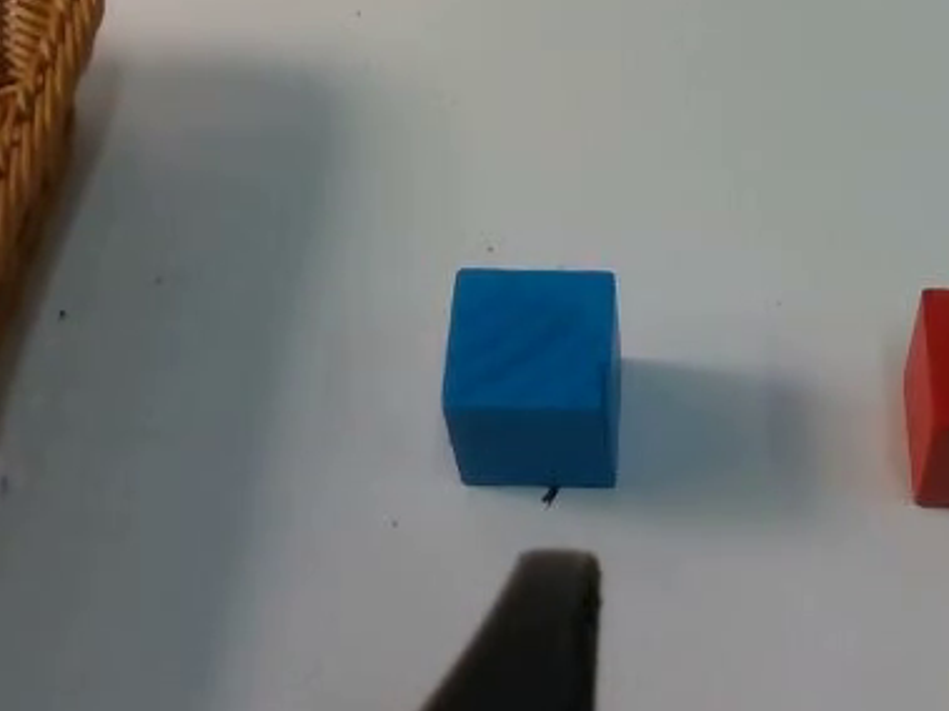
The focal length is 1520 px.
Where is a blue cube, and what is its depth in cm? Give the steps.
Location: (537, 354)
Edge pixels: (529, 483), (534, 270)
Apparent span = sqrt((534 - 529)^2 + (483 - 270)^2) = 213 px
Actual span: about 6.3 cm
Distance = focal length * actual span / apparent span = 1520 * 6.3 / 213 = 45.0 cm
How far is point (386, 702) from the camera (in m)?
0.416
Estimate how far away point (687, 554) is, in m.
0.443
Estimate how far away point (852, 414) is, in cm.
47.1
